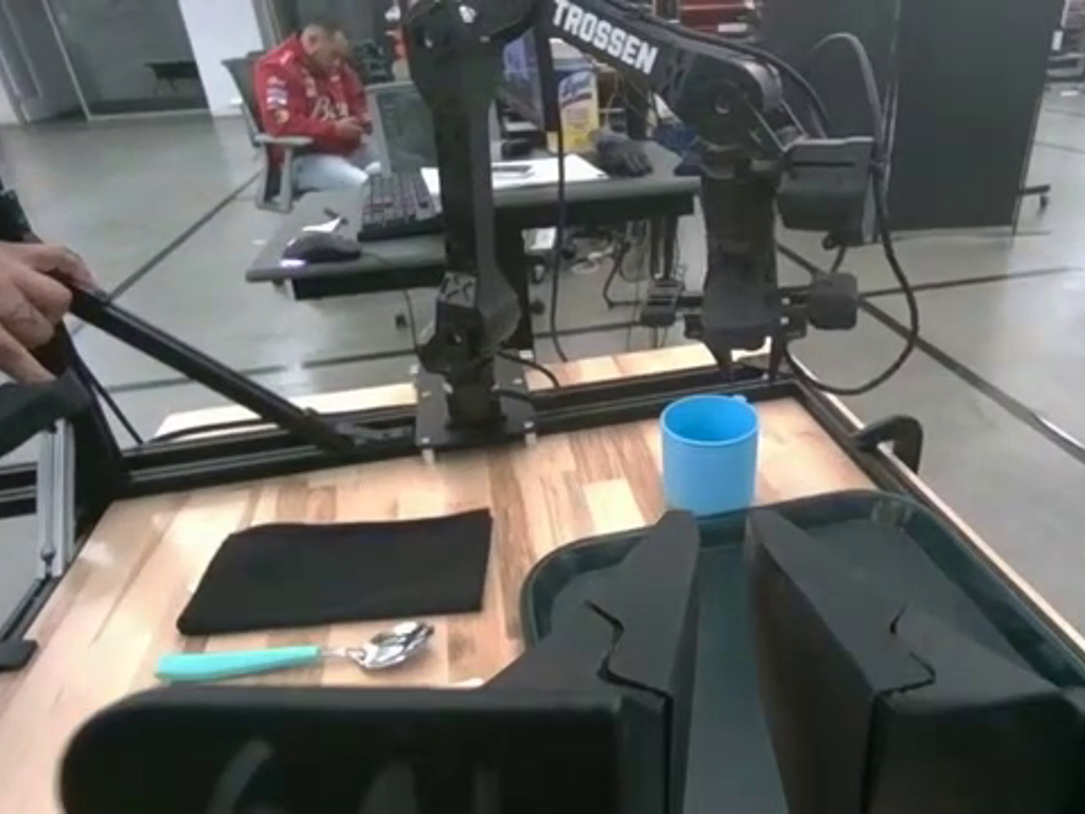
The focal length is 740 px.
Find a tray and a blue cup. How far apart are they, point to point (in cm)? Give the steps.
Tray: pixel (880, 530), depth ≈ 63.3 cm
Blue cup: pixel (708, 421), depth ≈ 68.3 cm
Gap across the image ≈ 17.2 cm
Depth gap = 68.3 − 63.3 = 5.0 cm
Distance = √(gap across the image² + depth gap²) = √(17.2² + 5.0²) = 17.9 cm
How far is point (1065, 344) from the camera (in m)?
2.954
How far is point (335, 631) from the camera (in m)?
0.555
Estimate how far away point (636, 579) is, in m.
0.081
